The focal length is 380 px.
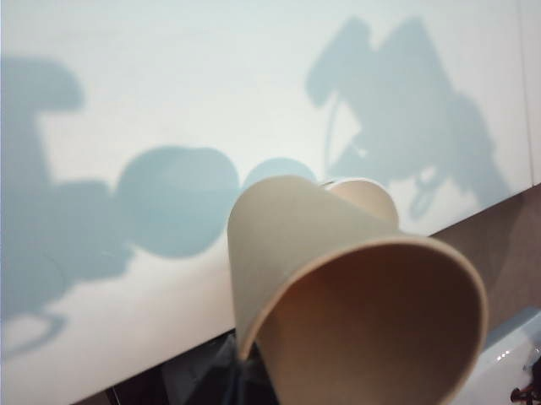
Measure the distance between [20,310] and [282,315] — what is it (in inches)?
7.29

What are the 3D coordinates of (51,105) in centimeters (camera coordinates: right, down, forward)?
(-13.9, -6.0, 23.7)

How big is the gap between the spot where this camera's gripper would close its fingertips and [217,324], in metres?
0.22

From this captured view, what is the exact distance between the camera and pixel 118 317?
272 mm

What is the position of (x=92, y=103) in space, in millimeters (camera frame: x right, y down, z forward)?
(-118, -64, 247)

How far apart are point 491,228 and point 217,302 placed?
164.6 cm

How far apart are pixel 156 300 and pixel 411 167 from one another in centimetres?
26.3

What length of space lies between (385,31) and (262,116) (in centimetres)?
14.3

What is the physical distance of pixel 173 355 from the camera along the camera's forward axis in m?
0.29

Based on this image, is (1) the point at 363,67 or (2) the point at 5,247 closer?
(2) the point at 5,247

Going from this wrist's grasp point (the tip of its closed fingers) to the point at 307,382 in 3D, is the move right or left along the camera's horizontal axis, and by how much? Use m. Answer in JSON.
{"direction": "right", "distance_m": 0.019}

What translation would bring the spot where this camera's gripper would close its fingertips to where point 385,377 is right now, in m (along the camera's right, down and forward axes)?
(0.044, 0.019, 0.032)

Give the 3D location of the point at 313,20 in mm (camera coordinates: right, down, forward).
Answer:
(28, -147, 309)

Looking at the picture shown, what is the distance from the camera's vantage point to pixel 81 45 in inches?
9.42

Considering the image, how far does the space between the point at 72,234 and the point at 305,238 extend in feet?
0.68

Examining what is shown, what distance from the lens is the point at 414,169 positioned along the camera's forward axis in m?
0.38

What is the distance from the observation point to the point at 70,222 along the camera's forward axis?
0.25 m

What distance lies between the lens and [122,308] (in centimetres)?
27.3

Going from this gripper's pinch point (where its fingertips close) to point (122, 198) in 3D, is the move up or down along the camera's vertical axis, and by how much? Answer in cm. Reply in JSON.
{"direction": "up", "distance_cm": 4.1}

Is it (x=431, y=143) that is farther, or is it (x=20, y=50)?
(x=431, y=143)

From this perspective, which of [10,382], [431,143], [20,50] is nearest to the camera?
[20,50]

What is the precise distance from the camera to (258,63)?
293 millimetres

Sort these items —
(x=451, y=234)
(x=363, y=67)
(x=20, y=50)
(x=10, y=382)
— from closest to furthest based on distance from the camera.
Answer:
(x=20, y=50), (x=10, y=382), (x=363, y=67), (x=451, y=234)

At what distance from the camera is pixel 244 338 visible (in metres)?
0.09

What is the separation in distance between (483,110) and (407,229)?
15.8cm

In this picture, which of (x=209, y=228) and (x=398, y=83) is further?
(x=398, y=83)

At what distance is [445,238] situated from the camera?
1.52 metres
